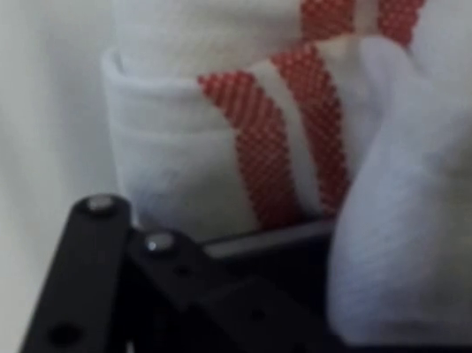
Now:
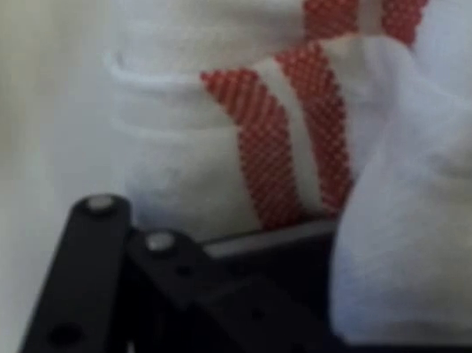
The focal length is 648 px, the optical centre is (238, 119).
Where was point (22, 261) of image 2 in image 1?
out of view
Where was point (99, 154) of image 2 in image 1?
out of view
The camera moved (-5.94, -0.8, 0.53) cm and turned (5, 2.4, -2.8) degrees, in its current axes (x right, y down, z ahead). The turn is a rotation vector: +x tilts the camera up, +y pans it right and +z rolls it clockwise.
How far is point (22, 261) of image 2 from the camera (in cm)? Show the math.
Match in image 1: out of view, so can't triangulate
Depth by eye ≈ 17.2 cm
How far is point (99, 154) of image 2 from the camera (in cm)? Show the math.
Match in image 1: out of view, so can't triangulate
Depth by eye ≈ 16.8 cm
